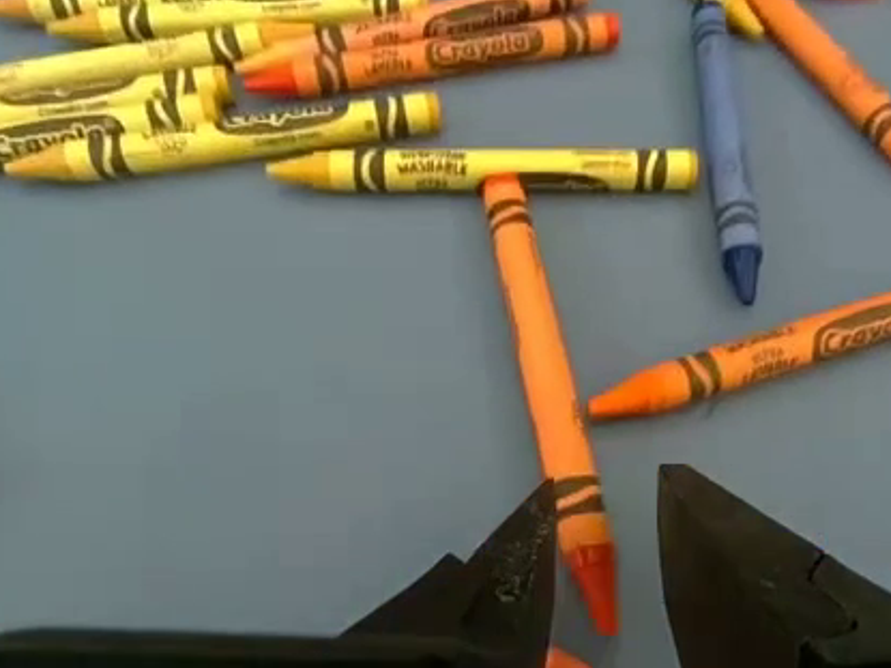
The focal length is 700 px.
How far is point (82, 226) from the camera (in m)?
0.142
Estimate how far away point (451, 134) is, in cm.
15.9
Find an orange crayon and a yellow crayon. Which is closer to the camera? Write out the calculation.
Orange crayon: at (546, 370), depth ≈ 12.3 cm
Yellow crayon: at (327, 123), depth ≈ 15.2 cm
Compare the depths: 12.3 < 15.2
Closer to the camera: orange crayon
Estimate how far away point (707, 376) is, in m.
0.125
